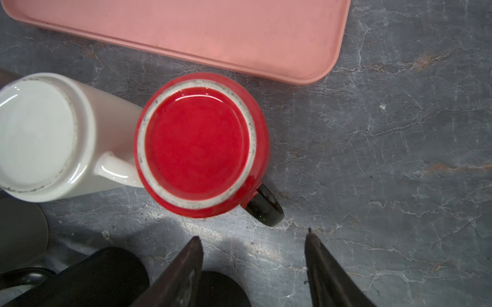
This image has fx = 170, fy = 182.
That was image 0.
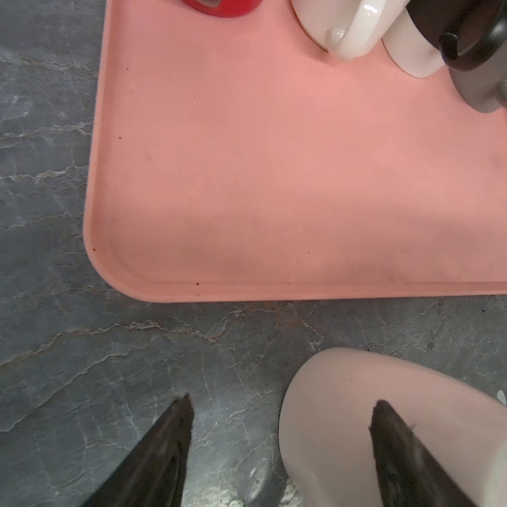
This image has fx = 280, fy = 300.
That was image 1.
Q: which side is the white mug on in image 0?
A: left
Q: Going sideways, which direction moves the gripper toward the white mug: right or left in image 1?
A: right
